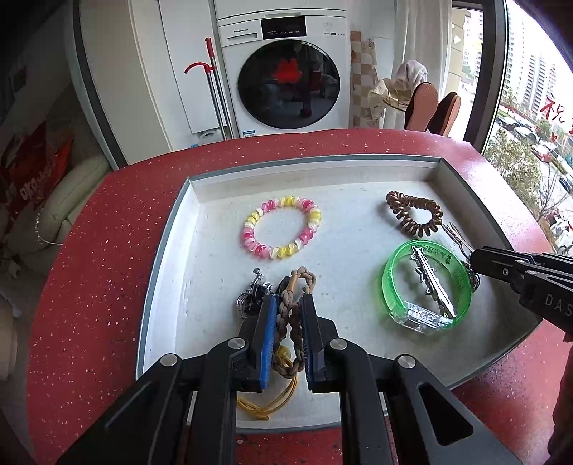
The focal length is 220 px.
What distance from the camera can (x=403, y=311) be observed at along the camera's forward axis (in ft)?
0.41

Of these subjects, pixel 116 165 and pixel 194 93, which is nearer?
pixel 116 165

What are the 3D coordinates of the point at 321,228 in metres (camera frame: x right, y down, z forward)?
(0.028, -0.014, 0.187)

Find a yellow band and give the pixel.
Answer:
[274, 404]

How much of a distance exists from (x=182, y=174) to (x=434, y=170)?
0.33 meters

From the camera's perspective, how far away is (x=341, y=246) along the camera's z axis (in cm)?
17.4

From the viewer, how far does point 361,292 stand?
0.15 meters

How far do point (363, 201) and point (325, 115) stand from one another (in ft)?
3.36

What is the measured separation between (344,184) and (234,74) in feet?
3.25

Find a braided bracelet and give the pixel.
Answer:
(292,322)

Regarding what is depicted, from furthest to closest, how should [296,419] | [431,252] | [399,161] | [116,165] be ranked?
[116,165] > [399,161] > [431,252] > [296,419]

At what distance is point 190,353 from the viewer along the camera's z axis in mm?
131

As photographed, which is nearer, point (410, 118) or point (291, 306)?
point (291, 306)

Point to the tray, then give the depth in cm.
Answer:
(168,229), 16.4 cm

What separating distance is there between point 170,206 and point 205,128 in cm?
103.8

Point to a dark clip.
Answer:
[253, 297]

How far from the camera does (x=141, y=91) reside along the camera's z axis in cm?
55.6

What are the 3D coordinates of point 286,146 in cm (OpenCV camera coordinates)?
(-0.3, -13.9, 29.3)

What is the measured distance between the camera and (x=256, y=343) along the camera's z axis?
0.08m

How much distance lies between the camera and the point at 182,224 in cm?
18.4

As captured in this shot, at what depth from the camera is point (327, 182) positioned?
220mm
